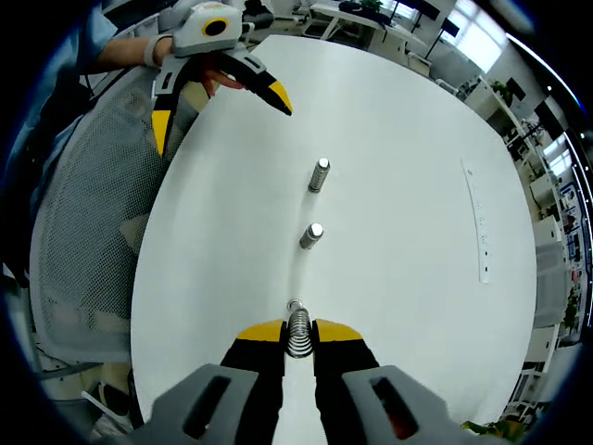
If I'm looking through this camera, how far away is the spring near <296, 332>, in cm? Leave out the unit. 10.0
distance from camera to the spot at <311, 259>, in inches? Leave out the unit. 9.0
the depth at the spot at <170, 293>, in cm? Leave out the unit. 19.3
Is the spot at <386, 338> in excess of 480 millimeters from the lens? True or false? false
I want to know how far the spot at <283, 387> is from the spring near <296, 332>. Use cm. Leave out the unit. 15.4
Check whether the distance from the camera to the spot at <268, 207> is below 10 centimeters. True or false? false
